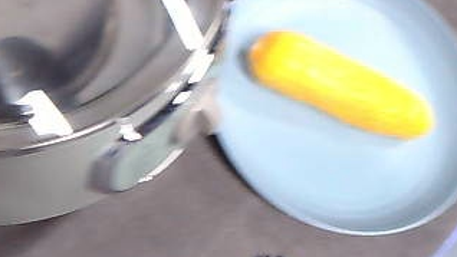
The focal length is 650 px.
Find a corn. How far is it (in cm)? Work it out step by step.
Position in the image: (292, 63)
Opposite edges: (253, 45), (427, 131)
Size in the image = sqrt((427 - 253)^2 + (131 - 45)^2) = 194 px
Real size: about 13.3 cm
Distance = focal length * real size / size in the image = 650 * 13.3 / 194 = 44.6 cm
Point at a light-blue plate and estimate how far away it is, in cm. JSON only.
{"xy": [342, 178], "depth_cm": 43.8}
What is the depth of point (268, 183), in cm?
42.0
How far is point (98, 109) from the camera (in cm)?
28.4
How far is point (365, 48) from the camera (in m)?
0.474
